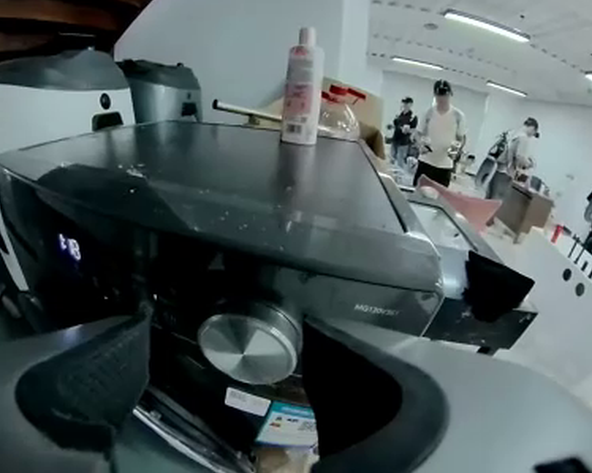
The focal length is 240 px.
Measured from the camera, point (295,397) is 7.3 inches away.
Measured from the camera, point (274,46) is 47.3 inches away.
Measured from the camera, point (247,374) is 5.8 inches away.
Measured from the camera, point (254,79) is 51.5 inches away.
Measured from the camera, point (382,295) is 5.3 inches away.
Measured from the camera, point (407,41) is 147.3 inches away.
